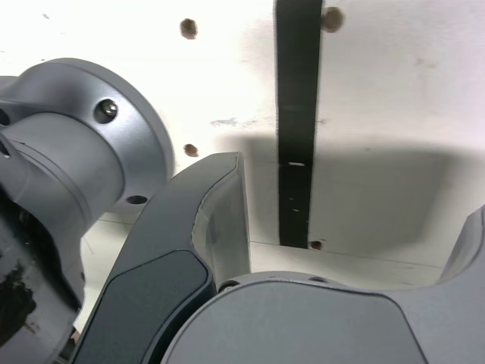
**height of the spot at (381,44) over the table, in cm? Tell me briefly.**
It's 0.0 centimeters up.

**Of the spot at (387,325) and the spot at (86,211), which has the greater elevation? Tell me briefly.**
The spot at (387,325) is higher.

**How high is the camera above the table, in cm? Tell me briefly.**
The camera is at 14.2 centimeters.

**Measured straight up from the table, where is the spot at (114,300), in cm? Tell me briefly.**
It's 11.3 centimeters up.

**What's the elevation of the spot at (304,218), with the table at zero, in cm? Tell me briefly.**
Its height is 0.0 centimeters.

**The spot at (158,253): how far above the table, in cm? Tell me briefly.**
It's 10.0 centimeters up.

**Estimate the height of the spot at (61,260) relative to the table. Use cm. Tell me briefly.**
Its height is 7.8 centimeters.

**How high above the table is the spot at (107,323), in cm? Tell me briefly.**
It's 11.9 centimeters up.

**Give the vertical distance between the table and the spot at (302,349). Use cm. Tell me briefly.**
Its height is 11.8 centimeters.

